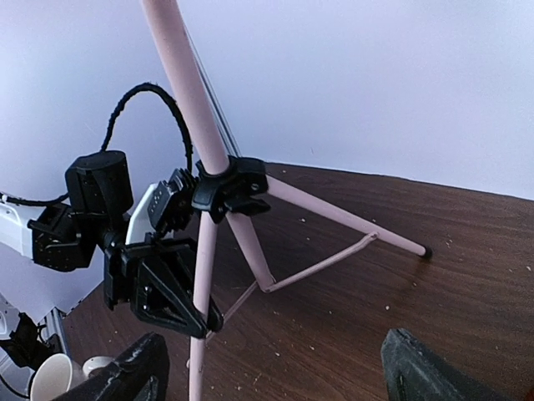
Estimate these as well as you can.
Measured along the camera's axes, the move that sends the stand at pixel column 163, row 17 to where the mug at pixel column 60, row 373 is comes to 22.1 centimetres left, 34.9 centimetres down and 11.9 centimetres forward.
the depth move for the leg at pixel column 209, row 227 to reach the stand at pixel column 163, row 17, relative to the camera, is closer
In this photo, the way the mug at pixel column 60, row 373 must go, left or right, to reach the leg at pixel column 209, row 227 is right.
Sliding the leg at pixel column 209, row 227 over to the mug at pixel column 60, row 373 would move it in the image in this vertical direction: down.
